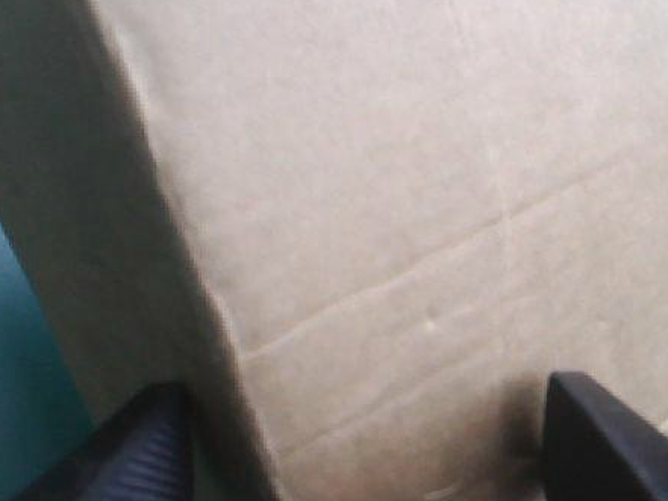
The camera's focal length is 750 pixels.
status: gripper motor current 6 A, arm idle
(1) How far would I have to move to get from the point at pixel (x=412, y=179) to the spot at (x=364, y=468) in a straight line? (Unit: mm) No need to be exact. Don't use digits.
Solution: forty-four millimetres
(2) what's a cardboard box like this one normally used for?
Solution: it's normally used for packing, storing or shipping things.
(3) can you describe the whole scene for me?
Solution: a plain brown cardboard box fills most of the view, with one edge running diagonally and creases across its lighter face. the side to the left is in shadow, with a strip of teal beyond it. two dark gripper fingers poke in at the bottom corners, and the picture is a bit blurry.
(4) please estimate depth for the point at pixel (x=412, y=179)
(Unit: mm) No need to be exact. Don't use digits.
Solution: one hundred fifteen millimetres
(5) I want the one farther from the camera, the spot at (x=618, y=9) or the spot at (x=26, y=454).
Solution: the spot at (x=26, y=454)
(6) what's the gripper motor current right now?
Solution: the gripper motor current is 6 A.
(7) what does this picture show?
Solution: it's a close-up of a creased brown cardboard box with dark gripper fingers at the bottom of the frame.
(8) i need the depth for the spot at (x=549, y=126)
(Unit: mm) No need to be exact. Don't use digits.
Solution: one hundred thirty-one millimetres
